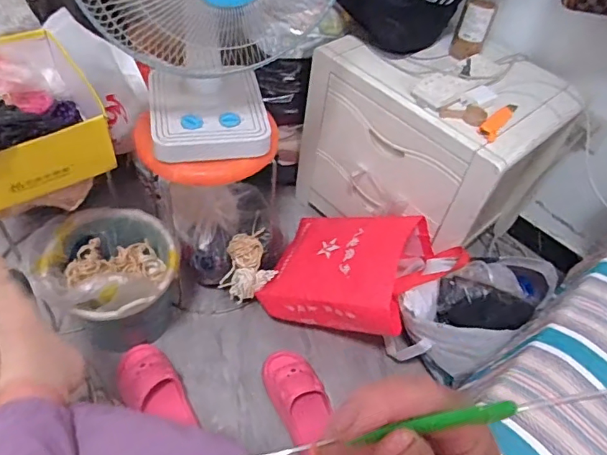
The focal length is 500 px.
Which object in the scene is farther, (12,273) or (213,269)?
(213,269)

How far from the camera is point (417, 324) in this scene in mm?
1008

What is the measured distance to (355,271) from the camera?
1044 millimetres

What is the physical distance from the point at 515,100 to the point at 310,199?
22.84 inches

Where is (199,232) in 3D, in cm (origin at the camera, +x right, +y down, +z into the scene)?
(-24.5, 1.2, 117.1)

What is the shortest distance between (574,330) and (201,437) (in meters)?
0.499

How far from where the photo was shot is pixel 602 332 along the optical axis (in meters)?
0.663

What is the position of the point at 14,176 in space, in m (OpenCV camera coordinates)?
(-0.450, -0.080, 0.774)

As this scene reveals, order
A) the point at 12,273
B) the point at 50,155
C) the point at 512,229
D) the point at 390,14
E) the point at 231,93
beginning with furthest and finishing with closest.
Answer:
the point at 512,229
the point at 390,14
the point at 231,93
the point at 50,155
the point at 12,273

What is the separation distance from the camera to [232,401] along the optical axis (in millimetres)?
1069

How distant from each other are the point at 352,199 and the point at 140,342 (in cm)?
61.1

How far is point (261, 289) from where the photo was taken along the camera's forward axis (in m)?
1.152

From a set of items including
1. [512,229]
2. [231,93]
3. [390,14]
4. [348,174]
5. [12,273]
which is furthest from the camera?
[512,229]

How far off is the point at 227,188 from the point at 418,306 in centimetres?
57.0

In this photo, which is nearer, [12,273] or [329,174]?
[12,273]

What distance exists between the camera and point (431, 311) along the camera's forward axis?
1.007m

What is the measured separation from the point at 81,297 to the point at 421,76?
2.708 ft

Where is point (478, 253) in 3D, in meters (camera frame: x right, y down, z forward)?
(0.506, 0.075, 1.436)

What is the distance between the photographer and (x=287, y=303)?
1102 millimetres

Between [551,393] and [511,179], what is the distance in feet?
2.938

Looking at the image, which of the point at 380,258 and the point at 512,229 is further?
the point at 512,229

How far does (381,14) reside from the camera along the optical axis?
112.8 cm

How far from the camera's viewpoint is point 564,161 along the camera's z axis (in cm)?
129.1
